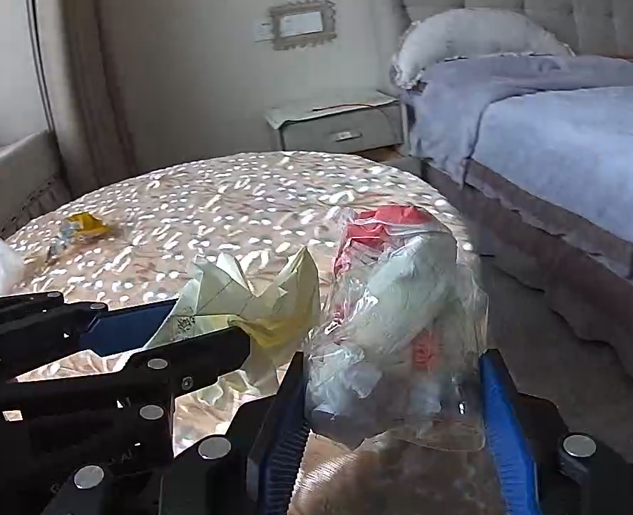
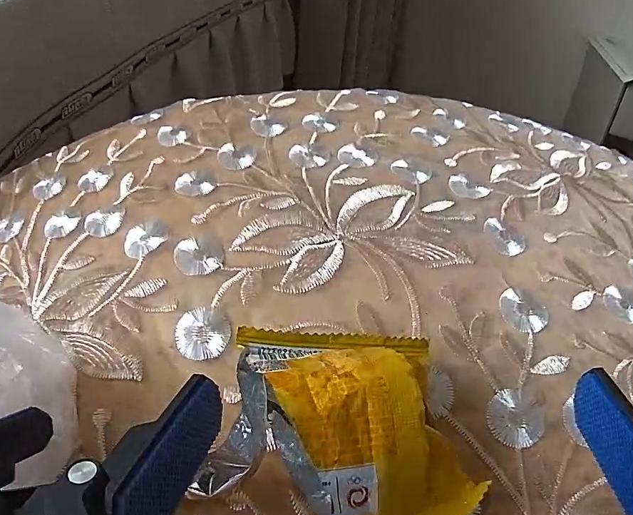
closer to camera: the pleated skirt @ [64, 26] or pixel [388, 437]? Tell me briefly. That's pixel [388, 437].
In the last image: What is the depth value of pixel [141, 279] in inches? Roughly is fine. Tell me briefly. 7 in from the camera.
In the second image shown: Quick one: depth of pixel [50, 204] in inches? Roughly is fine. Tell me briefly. The depth is 9 in.
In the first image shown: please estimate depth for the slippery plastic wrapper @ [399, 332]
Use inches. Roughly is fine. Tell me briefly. Estimated at 4 in.
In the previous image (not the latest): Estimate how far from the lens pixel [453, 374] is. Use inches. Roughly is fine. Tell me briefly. That's 4 in.
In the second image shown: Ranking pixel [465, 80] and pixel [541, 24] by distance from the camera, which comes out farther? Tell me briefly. I think pixel [465, 80].
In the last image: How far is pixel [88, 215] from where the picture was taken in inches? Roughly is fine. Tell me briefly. Its depth is about 9 in.
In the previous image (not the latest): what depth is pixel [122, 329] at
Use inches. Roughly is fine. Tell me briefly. I'd say 7 in.
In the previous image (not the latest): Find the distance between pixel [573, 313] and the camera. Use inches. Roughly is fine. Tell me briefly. Roughly 36 in from the viewpoint.
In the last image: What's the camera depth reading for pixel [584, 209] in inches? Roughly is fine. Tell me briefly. 9 in from the camera.
